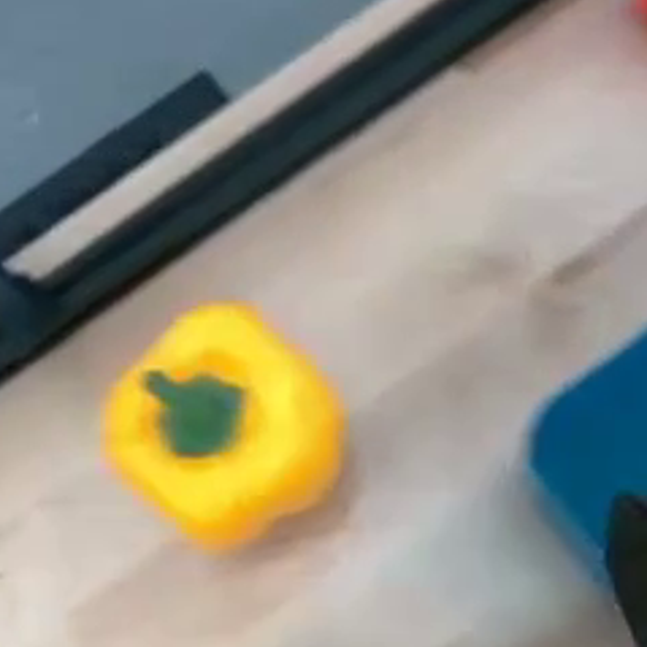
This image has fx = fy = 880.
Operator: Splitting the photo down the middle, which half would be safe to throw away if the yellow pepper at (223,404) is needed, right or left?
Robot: Right
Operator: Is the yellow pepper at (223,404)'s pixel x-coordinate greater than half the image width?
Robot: No
